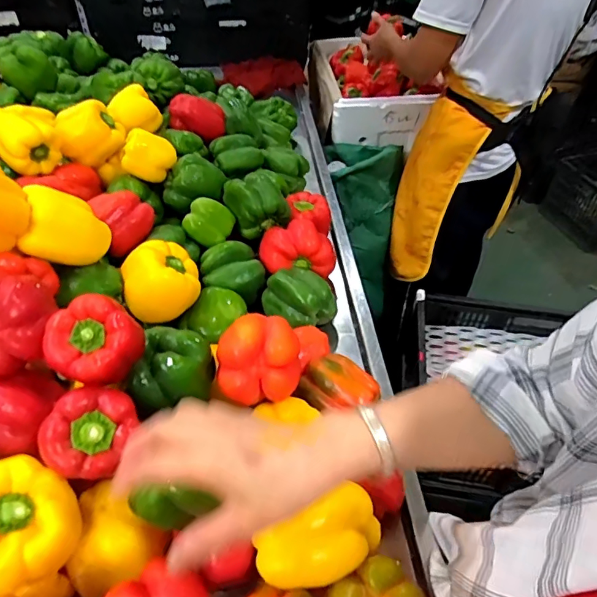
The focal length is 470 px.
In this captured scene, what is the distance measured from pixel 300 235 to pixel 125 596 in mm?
497

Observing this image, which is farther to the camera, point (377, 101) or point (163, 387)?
point (377, 101)

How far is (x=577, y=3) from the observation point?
35.73 inches

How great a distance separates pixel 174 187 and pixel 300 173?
268 millimetres

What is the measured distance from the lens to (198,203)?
2.323ft

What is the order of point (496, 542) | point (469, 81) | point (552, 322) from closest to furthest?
point (496, 542), point (469, 81), point (552, 322)

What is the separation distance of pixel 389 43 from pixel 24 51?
0.72 metres

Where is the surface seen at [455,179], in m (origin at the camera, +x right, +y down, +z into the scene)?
(0.334, -0.252, 0.989)

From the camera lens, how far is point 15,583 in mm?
366

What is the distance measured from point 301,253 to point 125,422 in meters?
0.36

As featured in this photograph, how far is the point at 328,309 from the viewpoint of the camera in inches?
26.74

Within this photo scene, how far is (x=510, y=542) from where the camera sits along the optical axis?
267mm

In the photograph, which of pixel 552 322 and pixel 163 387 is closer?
pixel 163 387

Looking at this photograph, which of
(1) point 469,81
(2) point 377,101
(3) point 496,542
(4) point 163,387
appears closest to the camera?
(3) point 496,542

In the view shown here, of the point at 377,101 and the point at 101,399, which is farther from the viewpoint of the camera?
the point at 377,101

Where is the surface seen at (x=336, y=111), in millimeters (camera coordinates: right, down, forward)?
(96, -474, 1184)

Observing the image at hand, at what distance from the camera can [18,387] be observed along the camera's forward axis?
450 mm

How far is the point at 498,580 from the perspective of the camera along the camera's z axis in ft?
0.87

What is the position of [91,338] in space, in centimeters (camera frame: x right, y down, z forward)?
(-19.0, 3.7, 42.8)

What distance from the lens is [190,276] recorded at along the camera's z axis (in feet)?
2.02

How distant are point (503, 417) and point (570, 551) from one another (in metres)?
0.13

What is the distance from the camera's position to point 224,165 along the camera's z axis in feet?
2.70

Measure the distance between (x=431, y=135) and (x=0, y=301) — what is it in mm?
868
